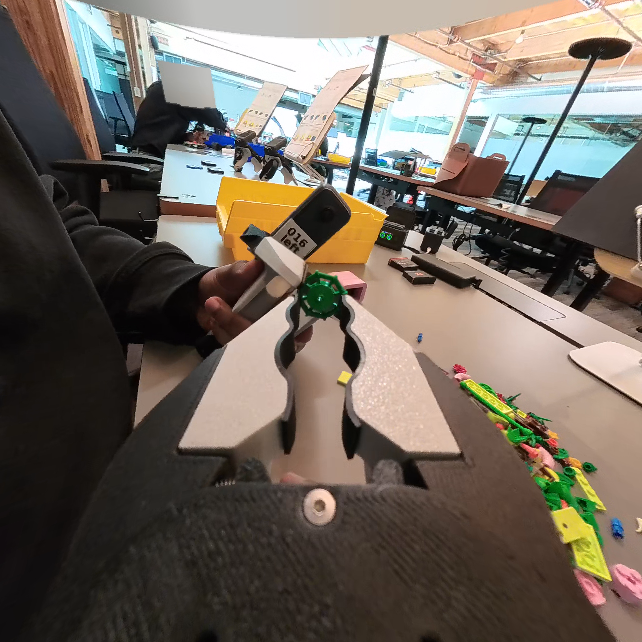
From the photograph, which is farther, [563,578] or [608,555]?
[608,555]

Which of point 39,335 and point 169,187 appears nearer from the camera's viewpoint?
point 39,335

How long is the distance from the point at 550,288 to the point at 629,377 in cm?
182.2

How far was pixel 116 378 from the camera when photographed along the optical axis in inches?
8.71

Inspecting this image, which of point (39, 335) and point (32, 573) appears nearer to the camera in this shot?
point (32, 573)

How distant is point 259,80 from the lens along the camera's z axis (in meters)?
4.886

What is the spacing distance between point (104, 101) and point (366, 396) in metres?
5.261

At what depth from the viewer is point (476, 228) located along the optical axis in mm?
3464

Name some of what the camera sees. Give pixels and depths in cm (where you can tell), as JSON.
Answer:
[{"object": "yellow bin", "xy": [257, 213], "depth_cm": 42.0}, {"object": "pink block", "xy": [354, 288]}]

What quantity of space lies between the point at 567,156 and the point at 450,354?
21.122 ft

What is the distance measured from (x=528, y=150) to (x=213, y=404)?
6860 mm

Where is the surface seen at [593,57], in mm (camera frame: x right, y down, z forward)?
(2258, -2189, 2236)

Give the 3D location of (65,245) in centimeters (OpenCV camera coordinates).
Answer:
(-20.5, -6.0, 21.6)

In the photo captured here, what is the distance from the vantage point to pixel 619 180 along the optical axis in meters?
0.369

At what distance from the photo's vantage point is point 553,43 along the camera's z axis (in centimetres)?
441.9

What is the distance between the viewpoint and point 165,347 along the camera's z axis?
27.6 cm

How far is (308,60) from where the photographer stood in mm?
4782

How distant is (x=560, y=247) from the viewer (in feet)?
5.498
